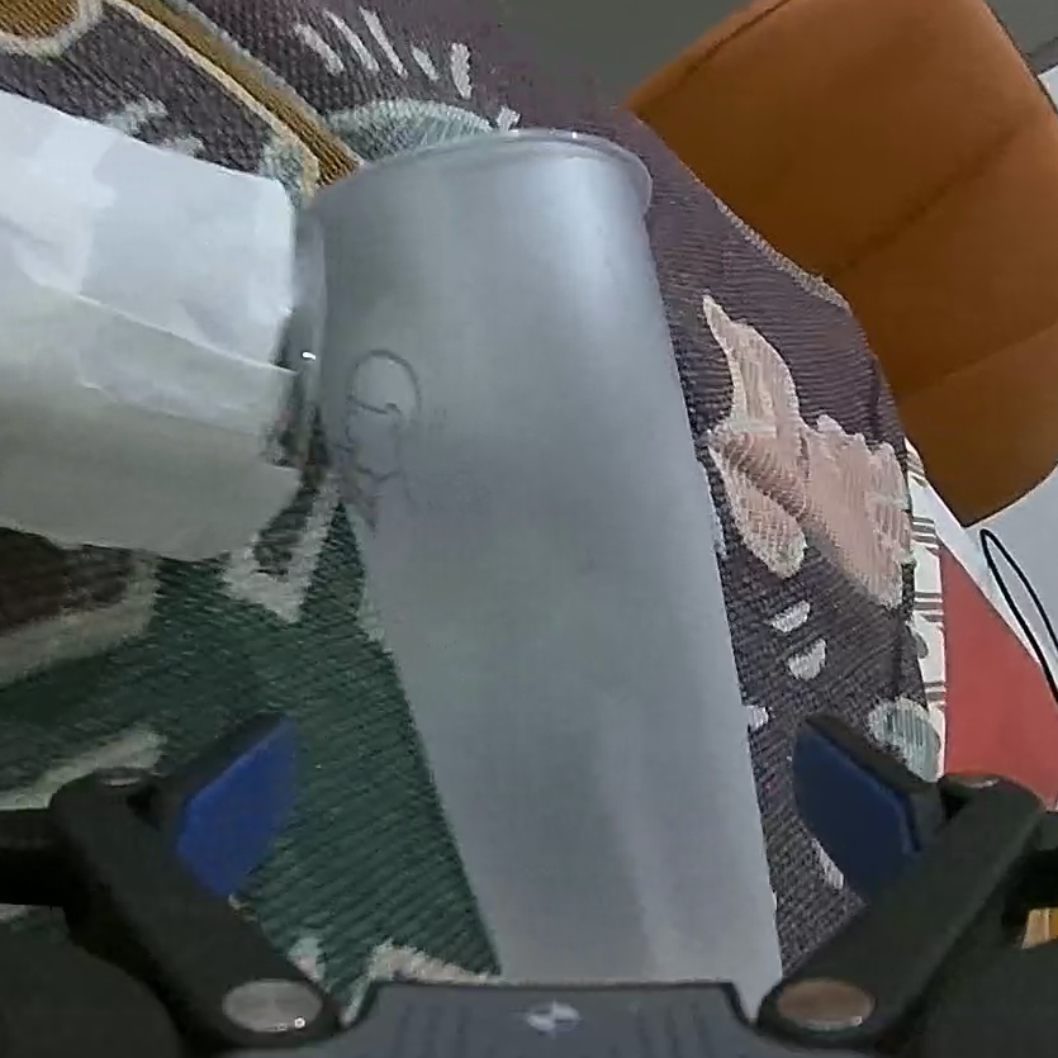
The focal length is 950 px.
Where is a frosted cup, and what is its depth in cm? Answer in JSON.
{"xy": [498, 375], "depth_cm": 16.4}
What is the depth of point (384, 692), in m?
0.194
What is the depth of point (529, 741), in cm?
17.0
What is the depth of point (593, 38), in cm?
146.5
